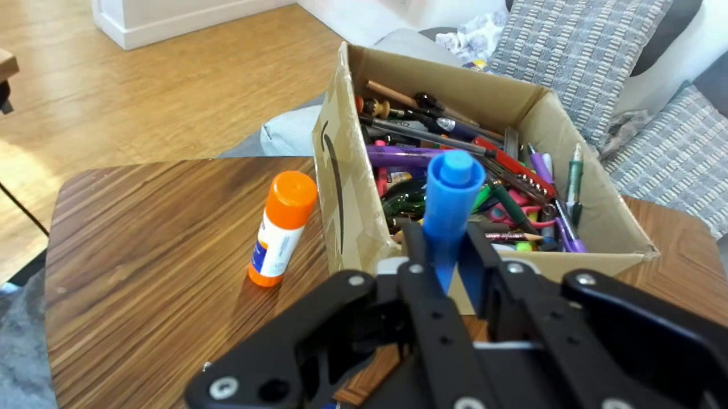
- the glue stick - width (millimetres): 25
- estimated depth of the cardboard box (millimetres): 280
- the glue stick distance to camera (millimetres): 258
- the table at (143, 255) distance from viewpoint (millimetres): 292
